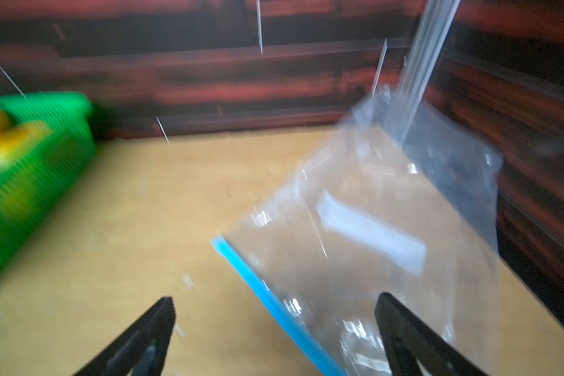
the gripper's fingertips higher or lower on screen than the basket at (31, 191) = Lower
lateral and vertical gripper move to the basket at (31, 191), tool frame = Left 32.9 cm and down 4.6 cm
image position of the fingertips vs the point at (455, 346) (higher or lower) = Higher
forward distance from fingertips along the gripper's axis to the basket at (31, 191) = 18.9 cm
